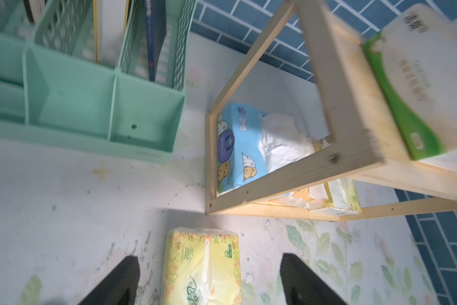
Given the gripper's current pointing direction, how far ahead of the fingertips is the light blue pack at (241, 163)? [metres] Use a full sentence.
The approach depth from the fingertips to the light blue pack at (241, 163) is about 0.160 m.
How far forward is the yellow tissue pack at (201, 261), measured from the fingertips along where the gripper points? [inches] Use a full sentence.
Along the tool axis, the yellow tissue pack at (201, 261) sits beyond the tool tip by 3.2 in.
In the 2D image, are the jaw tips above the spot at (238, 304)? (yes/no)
Yes.
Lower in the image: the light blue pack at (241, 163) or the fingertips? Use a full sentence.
The fingertips are lower in the image.
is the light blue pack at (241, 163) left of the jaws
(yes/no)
No
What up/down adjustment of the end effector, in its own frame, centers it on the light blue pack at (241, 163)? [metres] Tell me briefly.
Move 0.039 m down.
